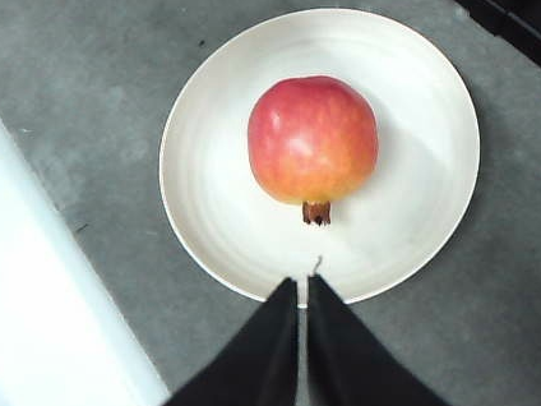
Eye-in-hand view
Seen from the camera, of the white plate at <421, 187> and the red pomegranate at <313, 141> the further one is the white plate.
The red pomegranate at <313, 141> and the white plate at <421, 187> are 9.1 cm apart.
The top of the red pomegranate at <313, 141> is 7.8 cm above the counter.
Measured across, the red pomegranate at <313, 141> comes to 7.6 cm.
